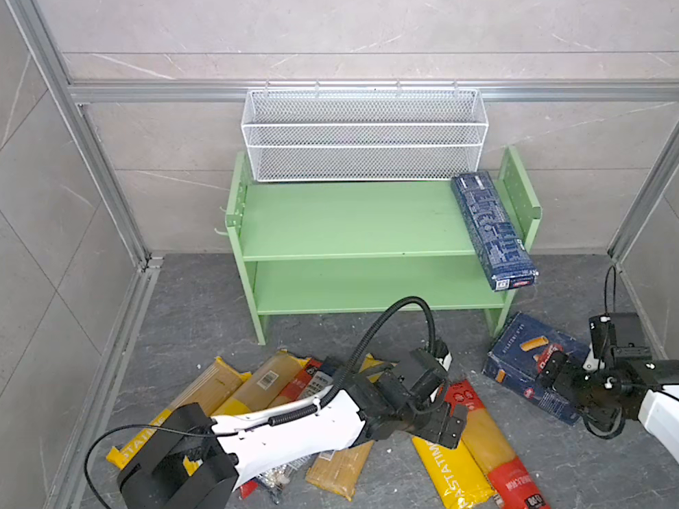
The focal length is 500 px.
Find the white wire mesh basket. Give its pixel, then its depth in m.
(358, 140), 1.019 m
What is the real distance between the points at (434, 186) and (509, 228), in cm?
18.9
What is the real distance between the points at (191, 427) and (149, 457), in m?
0.053
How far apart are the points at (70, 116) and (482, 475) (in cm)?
100.0
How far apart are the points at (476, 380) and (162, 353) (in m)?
0.655
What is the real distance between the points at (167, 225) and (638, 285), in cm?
113.8
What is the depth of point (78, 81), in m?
0.929
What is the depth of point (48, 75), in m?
0.887
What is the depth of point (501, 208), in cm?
87.3
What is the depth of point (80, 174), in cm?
103.7
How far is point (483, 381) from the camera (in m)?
1.004
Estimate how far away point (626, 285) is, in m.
1.238
